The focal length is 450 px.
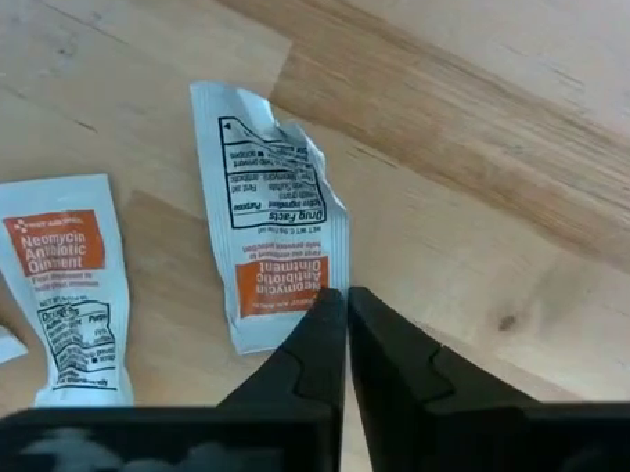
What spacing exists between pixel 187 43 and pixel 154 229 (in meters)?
0.039

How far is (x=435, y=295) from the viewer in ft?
0.333

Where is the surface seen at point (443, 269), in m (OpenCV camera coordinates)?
(0.028, 0.007, 0.099)

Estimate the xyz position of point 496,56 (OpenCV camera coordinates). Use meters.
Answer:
(0.034, -0.034, 0.084)

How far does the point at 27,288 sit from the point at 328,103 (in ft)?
0.253

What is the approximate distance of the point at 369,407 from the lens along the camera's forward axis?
88mm

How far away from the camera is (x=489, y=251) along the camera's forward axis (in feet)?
0.321

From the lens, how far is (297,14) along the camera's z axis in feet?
0.271

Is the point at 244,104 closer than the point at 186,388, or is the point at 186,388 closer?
the point at 244,104

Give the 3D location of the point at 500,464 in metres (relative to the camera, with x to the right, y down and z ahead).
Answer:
(0.018, 0.022, 0.042)

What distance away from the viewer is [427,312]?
0.338 ft

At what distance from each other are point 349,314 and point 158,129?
55 mm

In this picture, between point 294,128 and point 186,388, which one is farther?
point 186,388

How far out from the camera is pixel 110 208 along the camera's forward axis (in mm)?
94

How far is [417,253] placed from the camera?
0.098m

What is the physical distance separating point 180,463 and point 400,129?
73 millimetres

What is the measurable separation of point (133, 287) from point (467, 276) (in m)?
0.075

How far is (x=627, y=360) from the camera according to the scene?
0.106 meters

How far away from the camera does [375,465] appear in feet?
0.281
